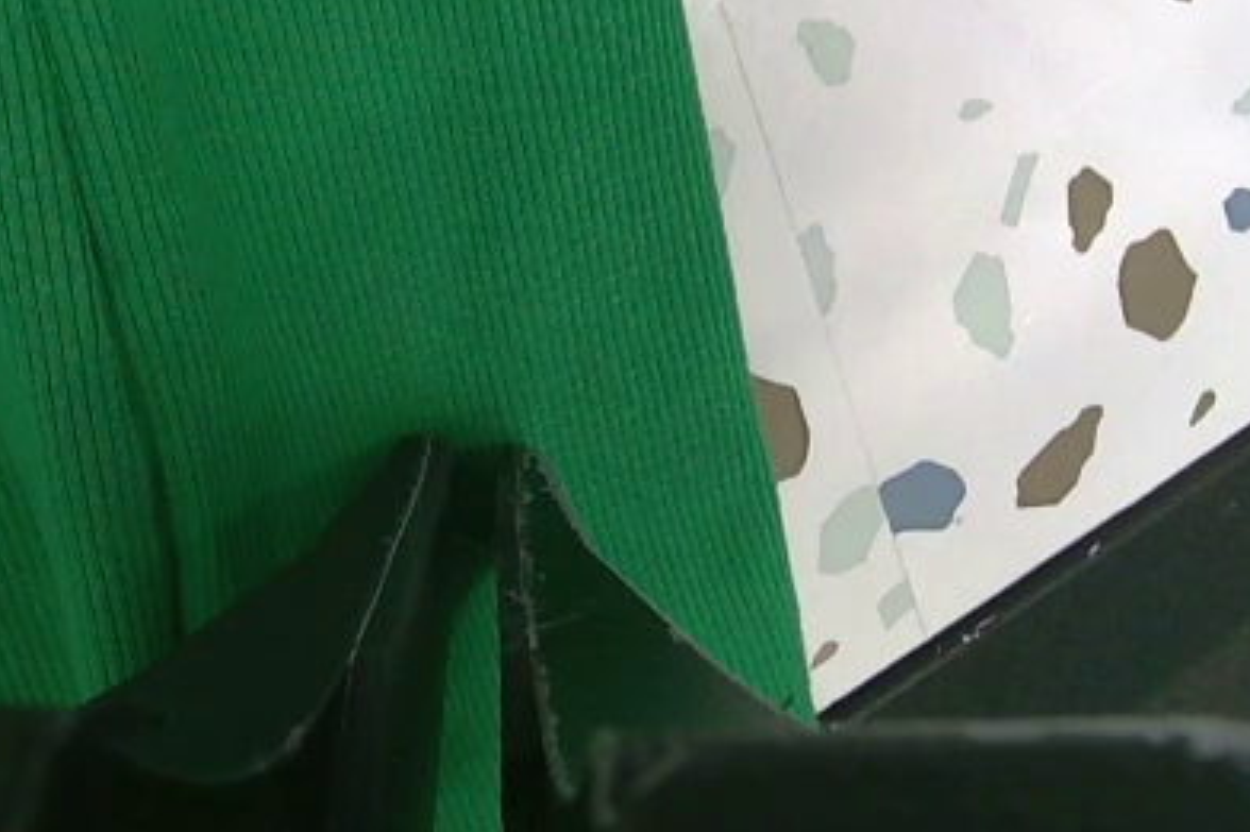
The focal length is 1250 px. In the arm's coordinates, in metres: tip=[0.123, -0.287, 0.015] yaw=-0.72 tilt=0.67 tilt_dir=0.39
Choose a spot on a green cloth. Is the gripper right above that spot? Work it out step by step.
Green cloth: at (97, 84)
Where the gripper would land: (460, 453)
Offset right in the picture ≈ -0.039 m
Offset up in the picture ≈ 0.046 m
Picture right, in the arm's axes = (cos(yaw), sin(yaw)) = (cos(-0.72), sin(-0.72)) = (0.752, -0.659)
Picture up, in the arm's axes = (-sin(yaw), cos(yaw)) = (0.659, 0.752)
Move = offset right · picture right + offset up · picture up = -0.039 · (0.752, -0.659) + 0.046 · (0.659, 0.752) = (0.001, 0.060) m
Goal = tip + move = (0.123, -0.287) + (0.001, 0.060) = (0.124, -0.227) m
Distance to move = √(0.001² + 0.060²) = 0.060 m
Lined up (within 0.02 m)? 0.060 ≥ 0.02, so no
